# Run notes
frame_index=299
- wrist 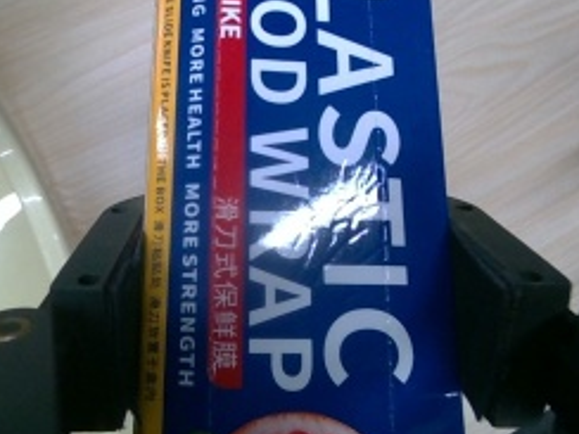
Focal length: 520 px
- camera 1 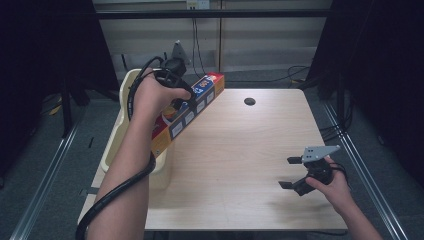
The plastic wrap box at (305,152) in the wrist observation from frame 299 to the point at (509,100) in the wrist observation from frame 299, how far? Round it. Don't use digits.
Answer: Thirty-six centimetres.
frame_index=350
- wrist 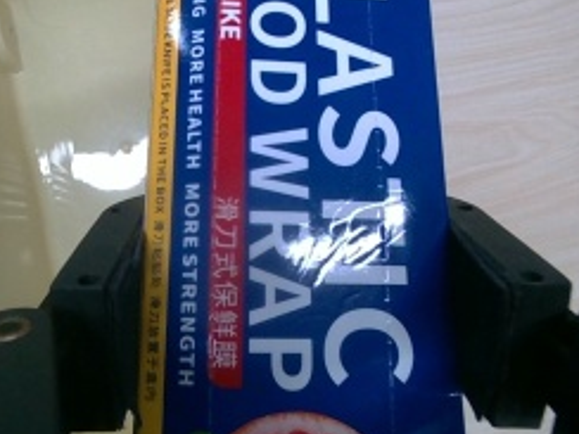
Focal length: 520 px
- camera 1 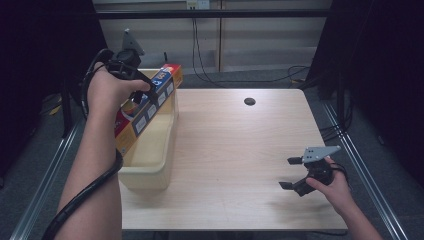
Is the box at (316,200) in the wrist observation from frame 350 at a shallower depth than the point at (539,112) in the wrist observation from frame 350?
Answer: Yep.
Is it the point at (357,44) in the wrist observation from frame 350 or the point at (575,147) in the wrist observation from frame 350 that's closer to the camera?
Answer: The point at (357,44) in the wrist observation from frame 350.
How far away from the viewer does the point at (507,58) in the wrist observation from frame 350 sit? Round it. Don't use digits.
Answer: Forty-three centimetres.
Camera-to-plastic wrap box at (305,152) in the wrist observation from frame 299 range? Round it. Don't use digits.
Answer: Nine centimetres.
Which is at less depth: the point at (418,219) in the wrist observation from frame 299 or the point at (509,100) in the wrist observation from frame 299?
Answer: The point at (418,219) in the wrist observation from frame 299.
